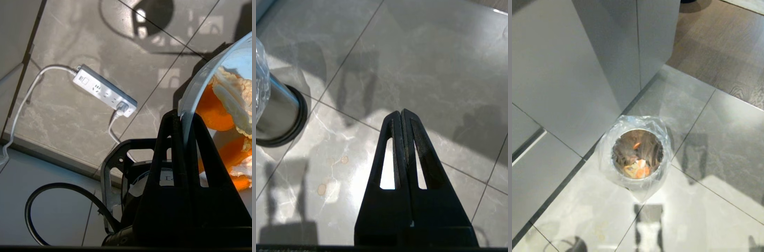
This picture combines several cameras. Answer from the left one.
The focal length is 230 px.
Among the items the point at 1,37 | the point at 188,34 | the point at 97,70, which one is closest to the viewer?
the point at 1,37

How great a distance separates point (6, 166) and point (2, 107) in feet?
0.90

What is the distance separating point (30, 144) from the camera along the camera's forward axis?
943mm

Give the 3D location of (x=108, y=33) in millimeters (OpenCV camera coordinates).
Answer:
(-47, -261, 653)

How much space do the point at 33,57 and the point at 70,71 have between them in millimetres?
110

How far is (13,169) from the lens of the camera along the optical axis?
823 millimetres

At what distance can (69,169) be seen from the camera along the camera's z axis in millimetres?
1009

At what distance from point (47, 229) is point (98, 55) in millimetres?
562

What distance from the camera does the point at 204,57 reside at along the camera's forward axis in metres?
0.66

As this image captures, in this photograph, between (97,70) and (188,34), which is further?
(97,70)

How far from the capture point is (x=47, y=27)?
0.66 m

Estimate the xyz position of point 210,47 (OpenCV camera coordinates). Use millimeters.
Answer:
(250, -234, 640)

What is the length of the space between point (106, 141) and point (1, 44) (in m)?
0.52

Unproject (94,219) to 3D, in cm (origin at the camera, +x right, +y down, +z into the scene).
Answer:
(-11.2, 34.2, 84.2)

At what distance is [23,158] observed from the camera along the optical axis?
905 millimetres

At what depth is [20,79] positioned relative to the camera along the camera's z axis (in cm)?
76.5

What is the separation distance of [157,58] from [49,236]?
64.0 centimetres

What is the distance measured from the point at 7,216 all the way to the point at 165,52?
66.5 centimetres

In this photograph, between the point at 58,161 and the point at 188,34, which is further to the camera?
the point at 58,161

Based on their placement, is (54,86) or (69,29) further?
(54,86)

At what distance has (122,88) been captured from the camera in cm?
75.0

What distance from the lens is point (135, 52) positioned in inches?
26.62

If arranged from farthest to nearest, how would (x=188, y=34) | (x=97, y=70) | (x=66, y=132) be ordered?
(x=66, y=132) → (x=97, y=70) → (x=188, y=34)
